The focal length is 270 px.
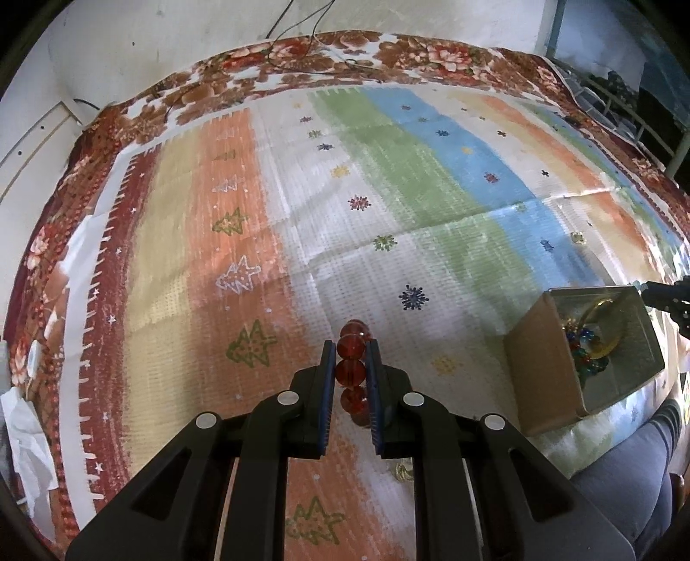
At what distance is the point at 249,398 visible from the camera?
0.549 ft

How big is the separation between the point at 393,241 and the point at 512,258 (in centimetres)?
12.6

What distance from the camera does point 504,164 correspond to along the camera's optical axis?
1.049 ft

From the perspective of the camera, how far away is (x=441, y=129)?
362 millimetres

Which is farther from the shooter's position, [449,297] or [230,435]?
[449,297]

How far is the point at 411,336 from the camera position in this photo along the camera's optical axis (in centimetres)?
19.4

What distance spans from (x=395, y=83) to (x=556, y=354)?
632mm

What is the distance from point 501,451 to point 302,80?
706 millimetres

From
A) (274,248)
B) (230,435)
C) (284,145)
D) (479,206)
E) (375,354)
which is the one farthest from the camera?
(284,145)

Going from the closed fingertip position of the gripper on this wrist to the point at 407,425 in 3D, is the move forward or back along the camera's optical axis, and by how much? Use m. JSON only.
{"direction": "back", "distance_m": 0.060}

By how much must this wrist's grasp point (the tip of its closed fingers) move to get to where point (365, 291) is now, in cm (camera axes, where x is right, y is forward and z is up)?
(1.3, 8.2, 2.9)

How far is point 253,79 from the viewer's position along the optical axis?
0.50 meters

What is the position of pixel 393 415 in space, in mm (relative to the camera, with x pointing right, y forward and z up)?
(13, 73, -40)

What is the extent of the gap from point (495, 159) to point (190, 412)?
0.48 meters

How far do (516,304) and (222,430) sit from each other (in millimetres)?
243

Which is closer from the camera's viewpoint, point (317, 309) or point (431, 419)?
point (431, 419)

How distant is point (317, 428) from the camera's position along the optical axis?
0.224ft

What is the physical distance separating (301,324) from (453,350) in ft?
0.39

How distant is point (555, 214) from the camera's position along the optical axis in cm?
27.3

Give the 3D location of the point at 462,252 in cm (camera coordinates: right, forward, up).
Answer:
(10.8, 23.5, 3.1)

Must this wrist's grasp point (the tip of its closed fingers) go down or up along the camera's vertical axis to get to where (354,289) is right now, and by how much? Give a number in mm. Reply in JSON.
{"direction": "up", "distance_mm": 31}

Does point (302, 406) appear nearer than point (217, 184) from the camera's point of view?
Yes

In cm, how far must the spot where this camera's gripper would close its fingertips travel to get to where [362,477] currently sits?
9.1

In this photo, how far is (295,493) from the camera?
0.430 feet

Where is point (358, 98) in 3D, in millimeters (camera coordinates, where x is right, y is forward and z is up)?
(17, 421, 361)

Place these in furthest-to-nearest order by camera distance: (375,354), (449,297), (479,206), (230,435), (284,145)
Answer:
(284,145)
(479,206)
(449,297)
(375,354)
(230,435)

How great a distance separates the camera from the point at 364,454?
14.9 centimetres
